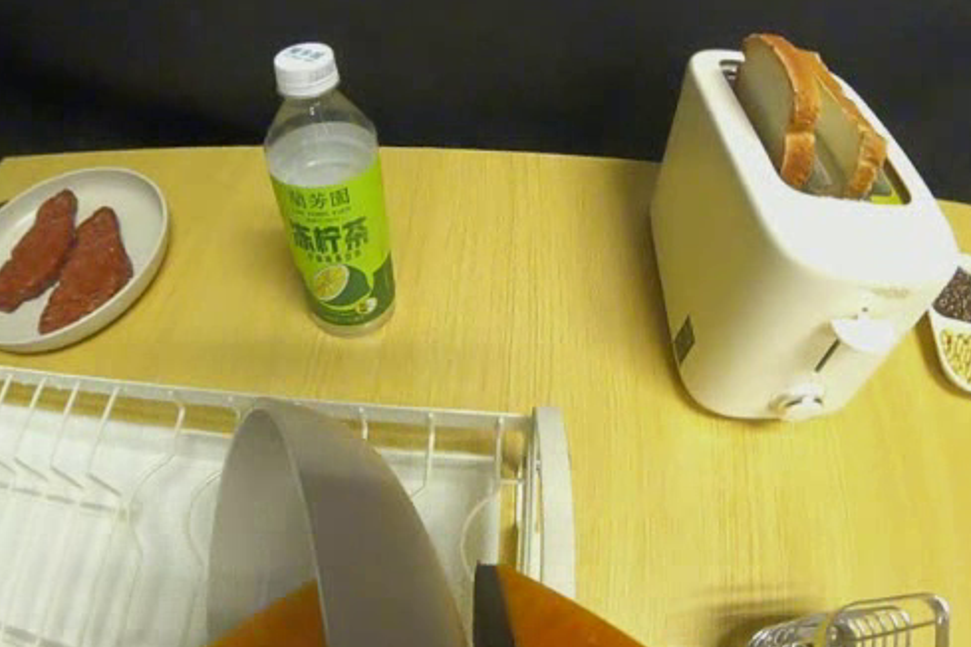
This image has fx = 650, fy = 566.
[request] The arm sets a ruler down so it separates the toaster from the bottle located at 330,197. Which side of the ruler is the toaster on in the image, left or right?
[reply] right
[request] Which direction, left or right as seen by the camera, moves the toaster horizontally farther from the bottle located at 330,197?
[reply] right
